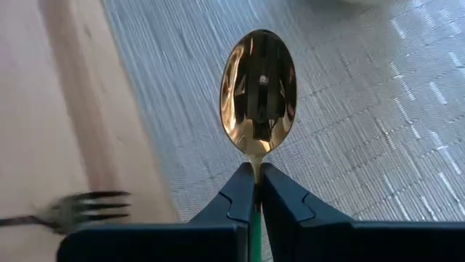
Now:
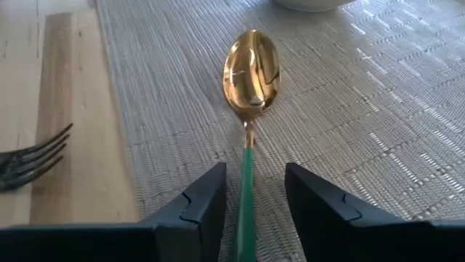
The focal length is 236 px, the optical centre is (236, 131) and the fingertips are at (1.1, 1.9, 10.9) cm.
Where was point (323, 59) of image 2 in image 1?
[354, 79]
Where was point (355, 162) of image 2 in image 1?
[364, 205]
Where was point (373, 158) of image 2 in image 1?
[380, 201]
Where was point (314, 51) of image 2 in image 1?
[347, 66]
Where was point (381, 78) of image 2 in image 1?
[407, 107]
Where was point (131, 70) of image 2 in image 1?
[157, 92]
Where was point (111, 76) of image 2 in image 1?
[138, 102]
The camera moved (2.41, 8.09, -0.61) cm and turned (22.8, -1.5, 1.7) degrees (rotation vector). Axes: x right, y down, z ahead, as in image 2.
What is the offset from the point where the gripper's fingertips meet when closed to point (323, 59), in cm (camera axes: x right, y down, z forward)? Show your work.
In image 1: (354, 79)
Lens distortion: small
Corrected for the turn = (354, 79) rotated by (-22.8, 1.5, -1.7) degrees = (360, 171)
Disparity in y = 171 − 59 = 112 px
Pixels from centre = 171 − 131 = 40 px
Depth = (focal length × move down − pixels from centre × move ahead) ÷ disparity = (236 × 8.09 − 40 × (-0.61)) ÷ 112 = (1909.24 − (-24.4)) ÷ 112 = 1933.64 ÷ 112 = 17.3 cm
Right of the camera = (x − centre x) × depth ÷ focal length = (323 − 236) × 17.3 ÷ 236 = 6.4 cm
Down from the camera = (y − centre y) × depth ÷ focal length = (59 − 131) × 17.3 ÷ 236 = -5.3 cm
From the fingertips = (right, down, depth) − fingertips = (6.4, -5.3, 17.3) − (1.1, 1.9, 10.9) = (5.3, -7.2, 6.4) cm
Would closing now pinch that exact spot? no
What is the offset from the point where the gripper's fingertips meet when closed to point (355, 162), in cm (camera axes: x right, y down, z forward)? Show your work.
In image 1: (364, 205)
Lens distortion: small
Corrected for the turn = (364, 205) rotated by (-22.8, 1.5, -1.7) degrees = (410, 328)
Disparity in y = 328 − 162 = 166 px
Pixels from centre = 328 − 131 = 197 px
Depth = (focal length × move down − pixels from centre × move ahead) ÷ disparity = (236 × 8.09 − 197 × (-0.61)) ÷ 166 = (1909.24 − (-120.17)) ÷ 166 = 2029.41 ÷ 166 = 12.2 cm
Right of the camera = (x − centre x) × depth ÷ focal length = (355 − 236) × 12.2 ÷ 236 = 6.2 cm
Down from the camera = (y − centre y) × depth ÷ focal length = (162 − 131) × 12.2 ÷ 236 = 1.6 cm
From the fingertips = (right, down, depth) − fingertips = (6.2, 1.6, 12.2) − (1.1, 1.9, 10.9) = (5.1, -0.3, 1.3) cm
Would closing now pinch that exact spot? no
